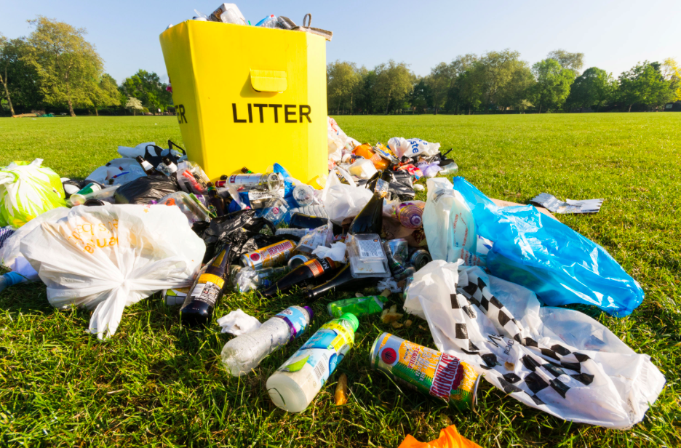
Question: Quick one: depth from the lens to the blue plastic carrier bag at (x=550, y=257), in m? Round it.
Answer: 0.67 m.

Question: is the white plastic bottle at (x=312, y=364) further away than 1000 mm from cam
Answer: Nope.

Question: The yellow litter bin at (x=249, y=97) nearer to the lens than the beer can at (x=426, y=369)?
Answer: Nope.

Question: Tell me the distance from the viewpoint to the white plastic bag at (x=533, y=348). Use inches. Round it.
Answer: 23 in.

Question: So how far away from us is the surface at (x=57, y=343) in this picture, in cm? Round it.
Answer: 60 cm.

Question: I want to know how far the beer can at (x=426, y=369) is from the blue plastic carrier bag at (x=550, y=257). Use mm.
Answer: 340 mm.

